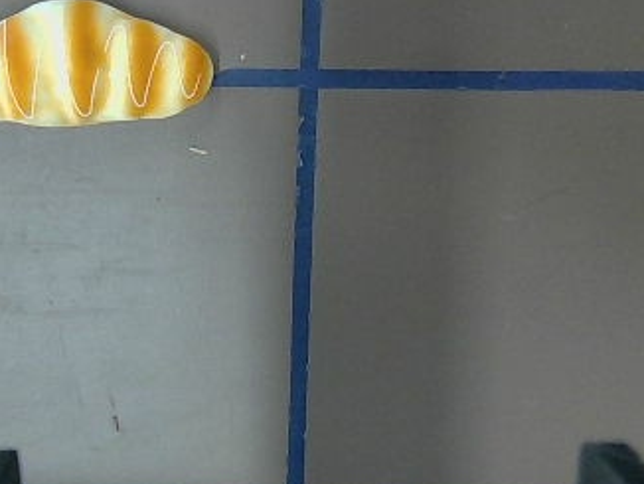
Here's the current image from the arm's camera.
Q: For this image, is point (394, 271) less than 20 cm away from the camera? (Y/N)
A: N
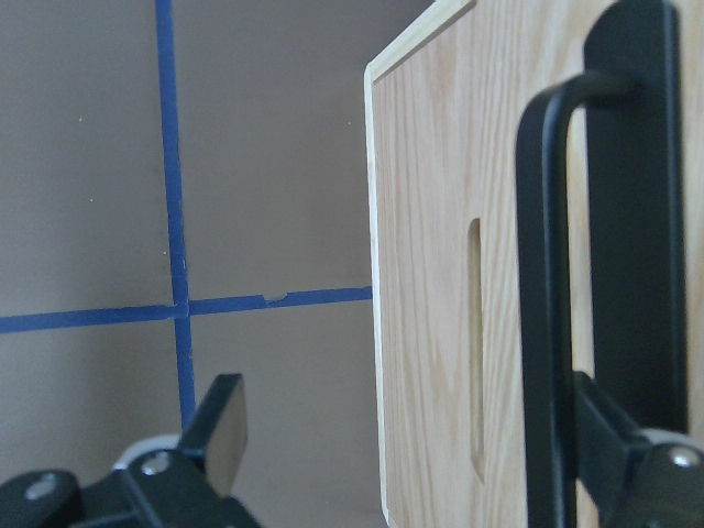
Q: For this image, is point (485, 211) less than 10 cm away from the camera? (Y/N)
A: N
